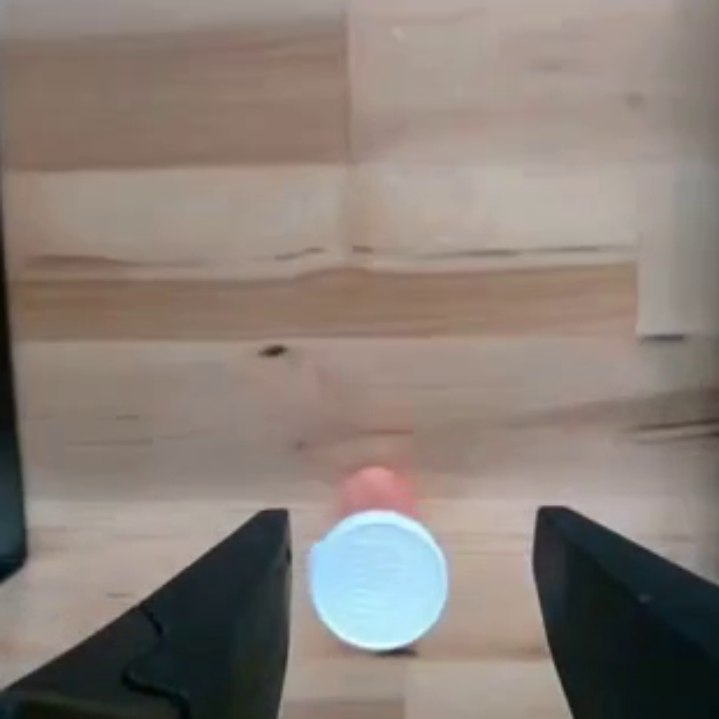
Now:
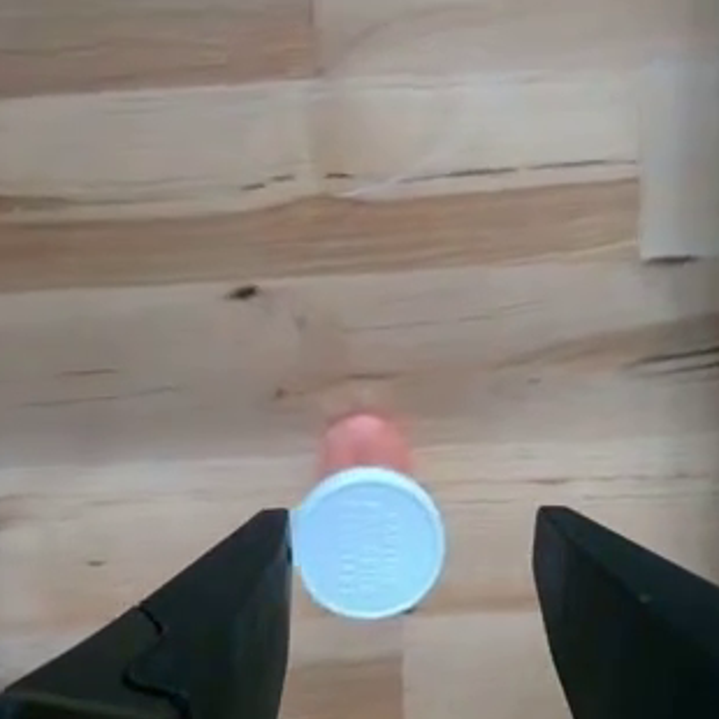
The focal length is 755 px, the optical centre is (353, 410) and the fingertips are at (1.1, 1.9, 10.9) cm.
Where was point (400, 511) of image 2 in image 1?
[408, 551]
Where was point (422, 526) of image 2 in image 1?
[428, 566]
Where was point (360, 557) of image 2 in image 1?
[370, 592]
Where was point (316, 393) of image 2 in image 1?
[334, 445]
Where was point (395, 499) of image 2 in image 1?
[404, 540]
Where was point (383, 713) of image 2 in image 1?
out of view
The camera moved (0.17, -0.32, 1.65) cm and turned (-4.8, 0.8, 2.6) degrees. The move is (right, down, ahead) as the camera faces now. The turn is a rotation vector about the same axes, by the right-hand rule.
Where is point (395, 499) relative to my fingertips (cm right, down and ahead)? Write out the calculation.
Same point in image 1: (404, 540)
Lens distortion: small
Corrected for the turn = (404, 540) rotated by (4.8, -0.8, -2.6) degrees = (397, 473)
Shift in y = 473 − 499 = -26 px
Pixels from centre = 473 − 410 = 63 px
Depth = (focal length × move down − pixels from centre × move ahead) / shift = (755 × (-0.32) − 63 × 1.65) / (-26) = (-241.6 − 103.95) / (-26) = -345.55 / (-26) = 13.3 cm
Right of the camera = (x − centre x) × depth / focal length = (395 − 353) × 13.3 / 755 = 0.7 cm
Down from the camera = (y − centre y) × depth / focal length = (499 − 410) × 13.3 / 755 = 1.6 cm
Offset = (right, down, depth) − fingertips = (0.7, 1.6, 13.3) − (1.1, 1.9, 10.9) = (-0.4, -0.3, 2.4) cm
Would the fingertips close on that exact spot? no
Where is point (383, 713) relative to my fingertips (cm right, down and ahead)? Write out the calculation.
Same point in image 1: out of view, so can't triangulate
Depth by eye ≈ 20.7 cm
Right of the camera = (x − centre x) × depth / focal length = (383 − 353) × 20.7 / 755 = 0.8 cm
Down from the camera = (y − centre y) × depth / focal length = (713 − 410) × 20.7 / 755 = 8.3 cm
Offset = (right, down, depth) − fingertips = (0.8, 8.3, 20.7) − (1.1, 1.9, 10.9) = (-0.3, 6.4, 9.8) cm
Would the fingertips close on that exact spot? no
